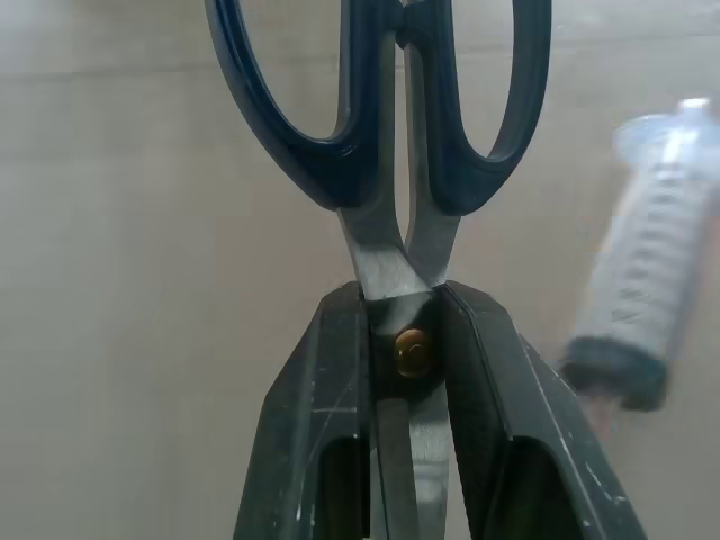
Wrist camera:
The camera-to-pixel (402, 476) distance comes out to 8.8 centimetres.
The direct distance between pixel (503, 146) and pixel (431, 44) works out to 2.7 centimetres.
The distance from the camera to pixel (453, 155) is 8.1 centimetres.
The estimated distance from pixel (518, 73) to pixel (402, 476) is 8.7 centimetres.
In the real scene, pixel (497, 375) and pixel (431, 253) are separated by 3.1 centimetres, point to point.
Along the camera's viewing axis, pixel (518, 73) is 9.4 centimetres out.
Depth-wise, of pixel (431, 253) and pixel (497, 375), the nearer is pixel (497, 375).
